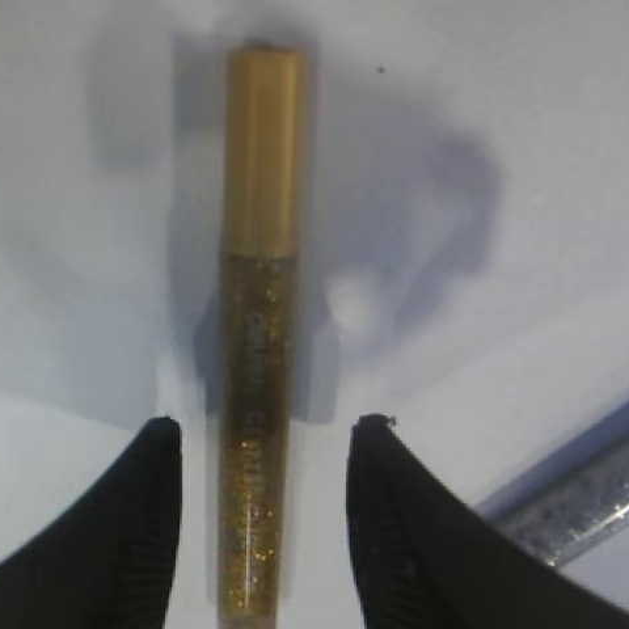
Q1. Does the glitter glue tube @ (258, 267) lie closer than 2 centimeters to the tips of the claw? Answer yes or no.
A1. No

